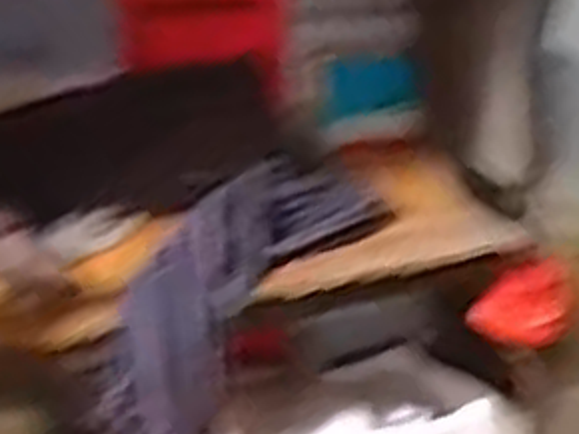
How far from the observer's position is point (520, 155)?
1.103m

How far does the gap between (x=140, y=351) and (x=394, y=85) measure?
0.409 meters

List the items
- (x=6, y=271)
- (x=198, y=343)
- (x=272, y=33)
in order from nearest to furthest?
(x=198, y=343)
(x=6, y=271)
(x=272, y=33)

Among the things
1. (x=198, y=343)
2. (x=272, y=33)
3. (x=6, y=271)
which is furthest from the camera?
(x=272, y=33)

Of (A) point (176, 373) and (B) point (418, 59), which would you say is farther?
(B) point (418, 59)

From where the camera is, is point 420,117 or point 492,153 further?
point 420,117

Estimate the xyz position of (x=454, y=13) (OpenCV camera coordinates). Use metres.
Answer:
(0.142, -0.175, 1.136)

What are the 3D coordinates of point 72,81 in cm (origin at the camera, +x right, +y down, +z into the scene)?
(-18.9, -11.8, 115.9)

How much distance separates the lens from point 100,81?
117.5 cm

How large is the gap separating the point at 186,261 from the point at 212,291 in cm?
2.9

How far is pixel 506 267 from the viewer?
40.24 inches

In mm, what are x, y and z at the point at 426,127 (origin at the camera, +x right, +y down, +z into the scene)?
(129, -84, 1235)

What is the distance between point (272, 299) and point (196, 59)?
0.293 meters

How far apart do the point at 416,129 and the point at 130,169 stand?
27.1cm

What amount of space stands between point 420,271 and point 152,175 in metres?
0.341

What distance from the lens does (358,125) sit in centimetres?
122.3

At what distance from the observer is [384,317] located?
49.47 inches

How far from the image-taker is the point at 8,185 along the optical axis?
3.888 feet

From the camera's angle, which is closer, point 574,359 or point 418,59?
point 574,359

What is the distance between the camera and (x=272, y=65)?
1.228 meters

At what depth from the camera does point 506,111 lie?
3.620 feet

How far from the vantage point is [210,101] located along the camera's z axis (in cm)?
122.0

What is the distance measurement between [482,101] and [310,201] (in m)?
0.183
